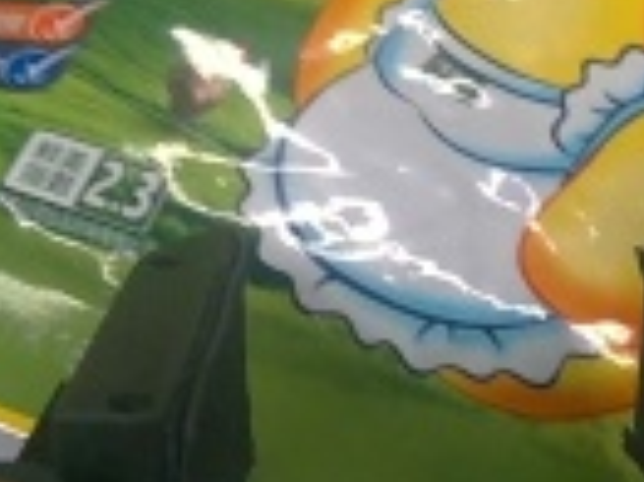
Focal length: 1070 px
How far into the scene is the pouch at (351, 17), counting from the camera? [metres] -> 0.130 m
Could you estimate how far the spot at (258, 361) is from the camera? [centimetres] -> 11.3 cm
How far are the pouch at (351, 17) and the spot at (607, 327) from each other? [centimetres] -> 4.8 cm
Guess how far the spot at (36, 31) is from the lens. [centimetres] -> 13.2 cm
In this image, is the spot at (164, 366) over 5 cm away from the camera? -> yes
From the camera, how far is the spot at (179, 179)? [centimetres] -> 12.0 cm
